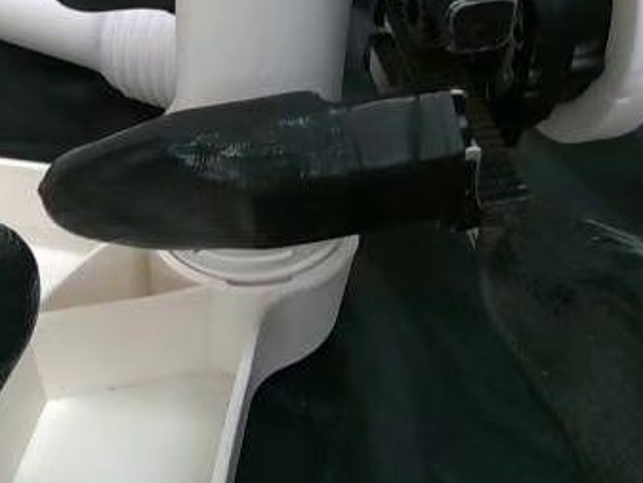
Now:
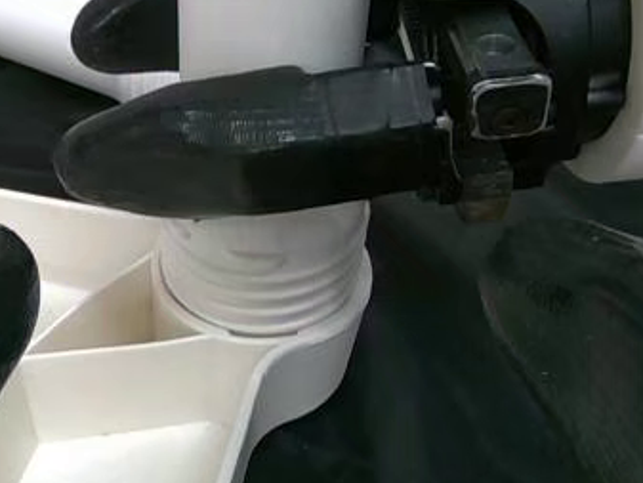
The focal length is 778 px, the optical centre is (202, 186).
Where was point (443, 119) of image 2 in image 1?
moved
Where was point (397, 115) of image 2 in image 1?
moved
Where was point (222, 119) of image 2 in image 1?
moved
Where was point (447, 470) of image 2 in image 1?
[438, 417]
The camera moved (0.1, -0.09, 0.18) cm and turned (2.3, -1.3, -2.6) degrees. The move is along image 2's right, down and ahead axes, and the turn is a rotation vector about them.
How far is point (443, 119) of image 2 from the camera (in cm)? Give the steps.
In image 1: it moved, so can't triangulate
Depth ≈ 12.8 cm
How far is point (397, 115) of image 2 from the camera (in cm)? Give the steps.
In image 1: it moved, so can't triangulate
Depth ≈ 12.6 cm
